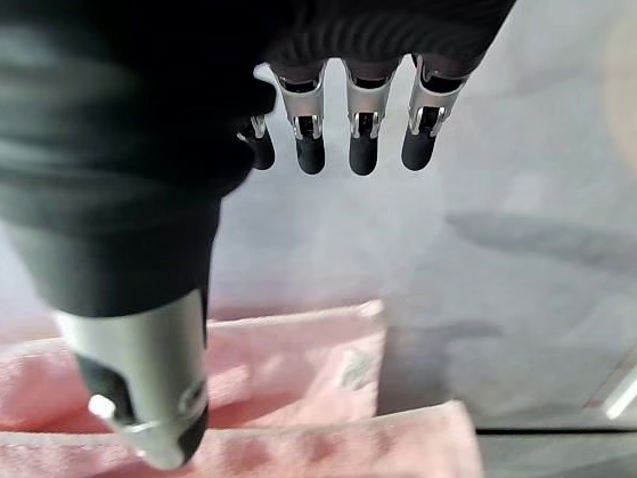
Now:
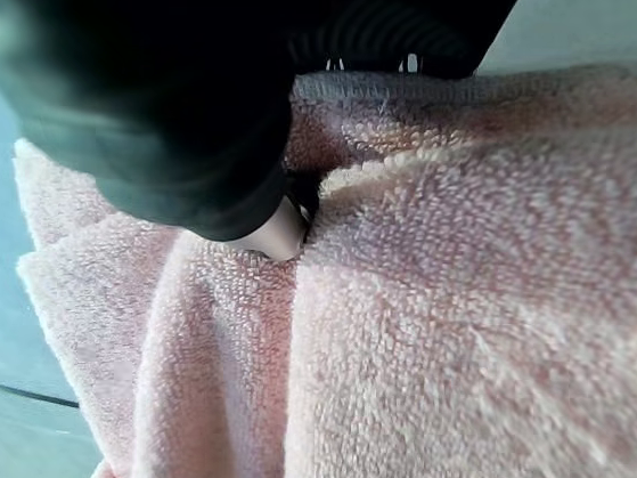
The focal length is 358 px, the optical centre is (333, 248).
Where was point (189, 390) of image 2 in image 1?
out of view
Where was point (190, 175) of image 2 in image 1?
on the gripper
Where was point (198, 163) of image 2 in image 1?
on the gripper
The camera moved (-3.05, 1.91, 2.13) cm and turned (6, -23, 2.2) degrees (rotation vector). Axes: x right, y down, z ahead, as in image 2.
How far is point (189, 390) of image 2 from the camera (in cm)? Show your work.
Same point in image 1: out of view, so can't triangulate
Estimated depth: about 9.6 cm
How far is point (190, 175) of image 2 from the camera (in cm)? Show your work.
Same point in image 1: it moves with the camera, so can't triangulate
Estimated depth: about 6.2 cm
